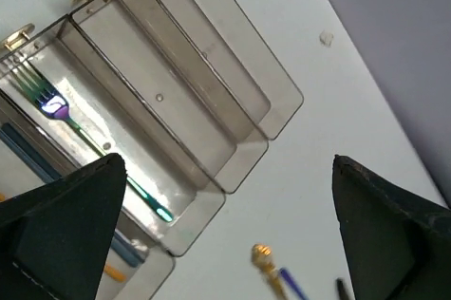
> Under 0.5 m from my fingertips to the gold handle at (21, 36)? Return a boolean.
true
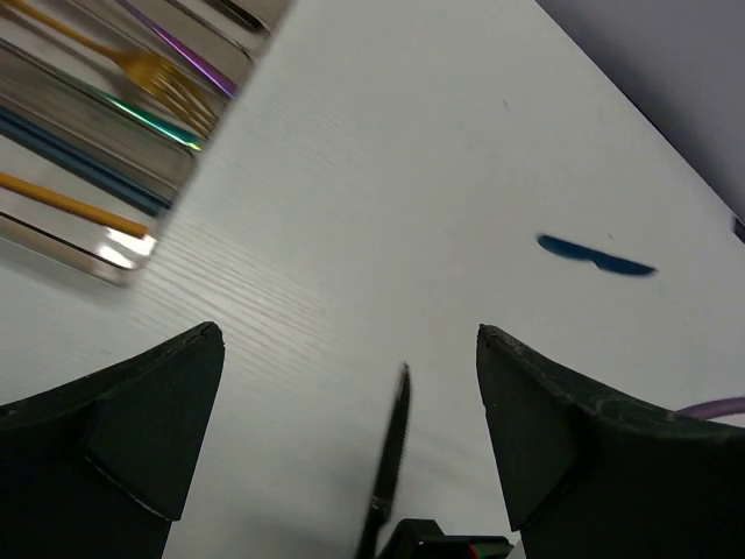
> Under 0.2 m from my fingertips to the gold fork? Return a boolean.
false
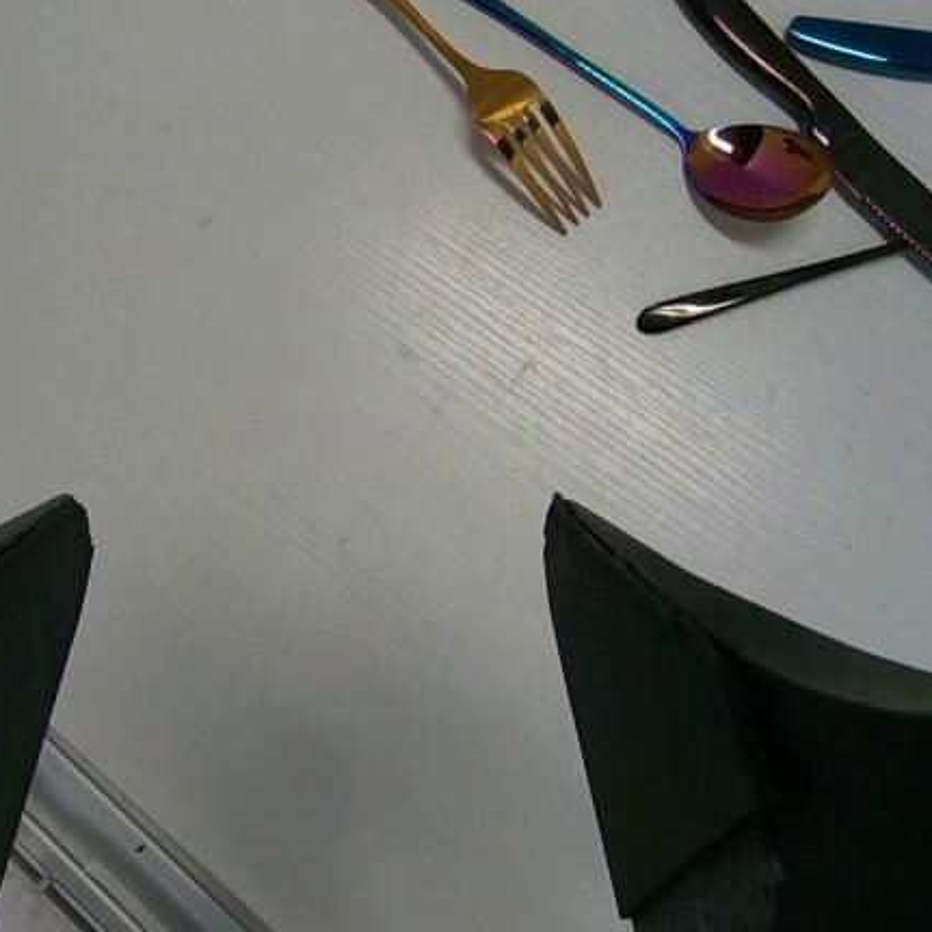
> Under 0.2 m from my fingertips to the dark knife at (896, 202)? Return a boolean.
false
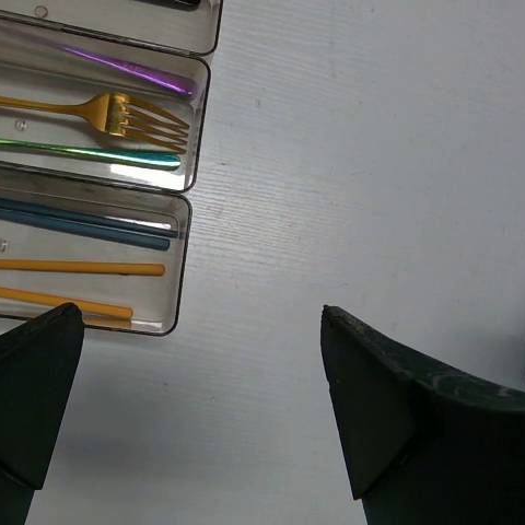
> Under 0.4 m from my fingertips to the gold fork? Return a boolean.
true
